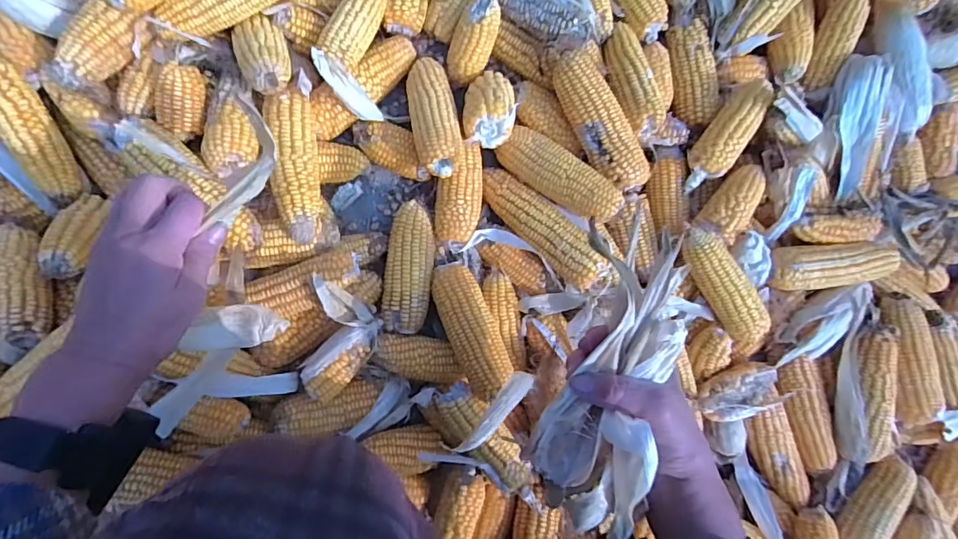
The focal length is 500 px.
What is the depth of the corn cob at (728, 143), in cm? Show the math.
Edges: (765, 79), (686, 194)
Actual size ≈ 16.1 cm
Apparent size = √((765 − 686)² + (194 − 79)²) = 140 px
Depth = focal length × actual size ÷ apparent size = 500 × 16.1 ÷ 140 = 57.5 cm
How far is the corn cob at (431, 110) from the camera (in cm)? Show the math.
Edges: (421, 57), (446, 177)
Actual size ≈ 13.2 cm
Apparent size = √((446 − 421)² + (177 − 57)²) = 123 px
Depth = focal length × actual size ÷ apparent size = 500 × 13.2 ÷ 123 = 53.7 cm
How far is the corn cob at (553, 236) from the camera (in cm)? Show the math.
Edges: (484, 168), (599, 279)
Actual size ≈ 17.5 cm
Apparent size = √((599 − 484)² + (279 − 168)²) = 160 px
Depth = focal length × actual size ÷ apparent size = 500 × 17.5 ÷ 160 = 54.7 cm
